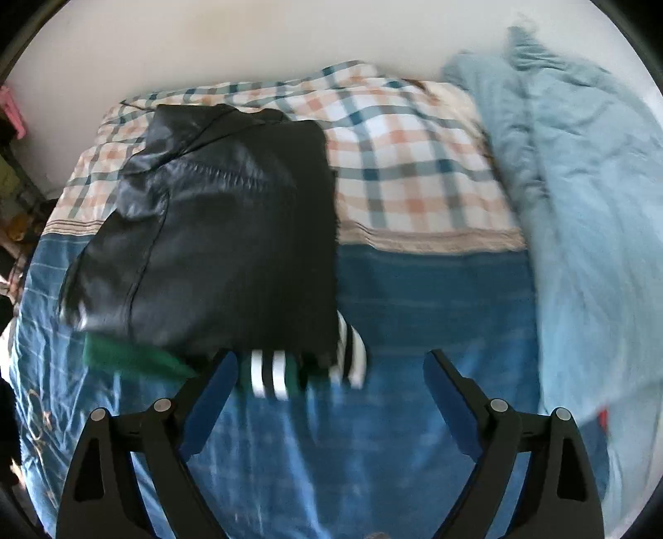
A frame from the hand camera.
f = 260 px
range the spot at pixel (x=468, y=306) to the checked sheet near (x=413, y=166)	27.1 cm
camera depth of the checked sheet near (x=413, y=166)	42.9 cm
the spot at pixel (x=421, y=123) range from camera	46.3 cm
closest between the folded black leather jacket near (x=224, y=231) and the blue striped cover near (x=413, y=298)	the folded black leather jacket
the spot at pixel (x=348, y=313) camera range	33.1 cm
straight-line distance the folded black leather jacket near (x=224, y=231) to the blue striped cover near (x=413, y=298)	25.8 cm
